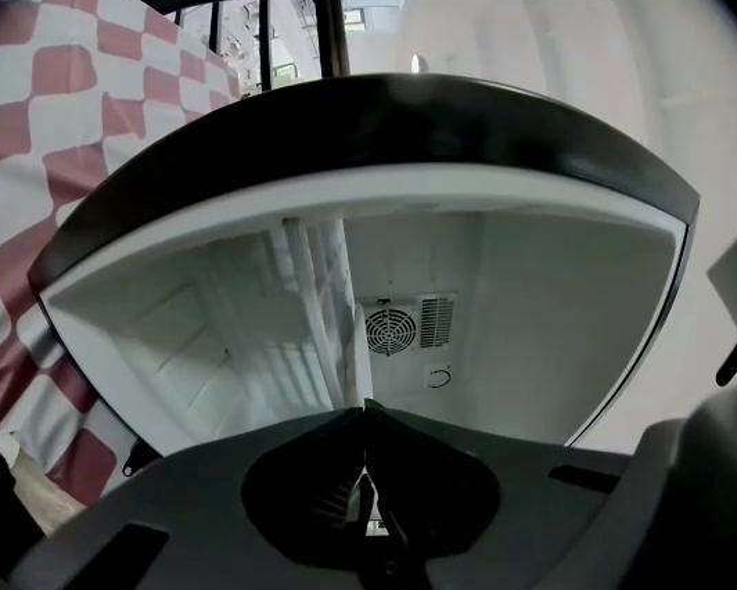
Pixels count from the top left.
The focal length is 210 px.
Input: Tell me how far it is between point (182,385) and the round fan vent seen at (392,328).
Output: 282 mm
Input: Let me know the depth of the round fan vent seen at (392,328).
Output: 291 mm
Input: Estimate how far from the lens point (376,338) is.
Output: 298 mm
Input: In three-dimensional space, how far apart are point (531,248) and point (425,351)?
Output: 214 mm
